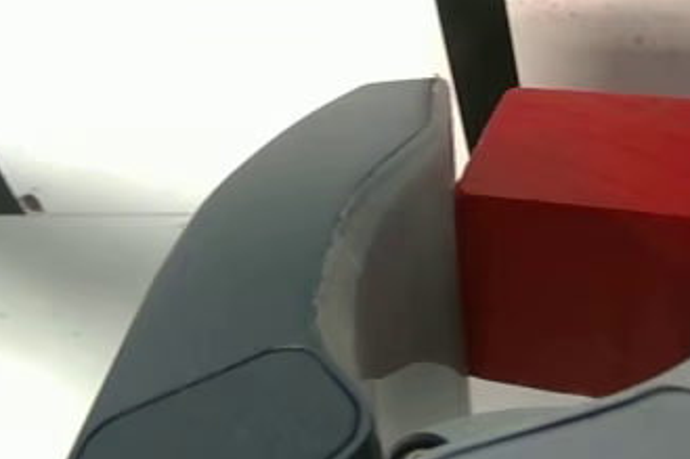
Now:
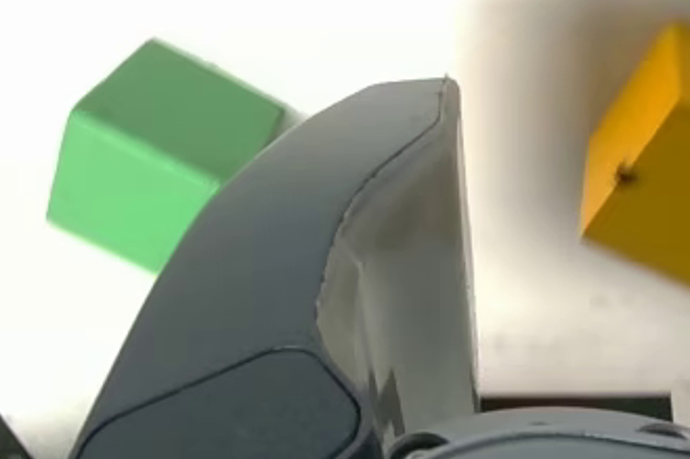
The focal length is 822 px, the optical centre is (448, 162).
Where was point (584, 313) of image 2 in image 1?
out of view
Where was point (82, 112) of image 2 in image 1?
out of view
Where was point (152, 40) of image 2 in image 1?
out of view
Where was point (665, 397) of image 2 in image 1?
out of view
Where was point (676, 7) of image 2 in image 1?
out of view
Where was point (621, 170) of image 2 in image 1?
out of view
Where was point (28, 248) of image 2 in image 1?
out of view
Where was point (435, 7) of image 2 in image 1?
out of view
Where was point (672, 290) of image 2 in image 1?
out of view
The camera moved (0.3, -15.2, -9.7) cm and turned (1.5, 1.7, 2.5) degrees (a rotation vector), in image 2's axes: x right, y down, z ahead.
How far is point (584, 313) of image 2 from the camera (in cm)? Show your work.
Same point in image 1: out of view, so can't triangulate
Estimated depth ≈ 24.5 cm
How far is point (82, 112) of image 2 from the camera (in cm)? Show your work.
Same point in image 1: out of view, so can't triangulate
Estimated depth ≈ 18.8 cm
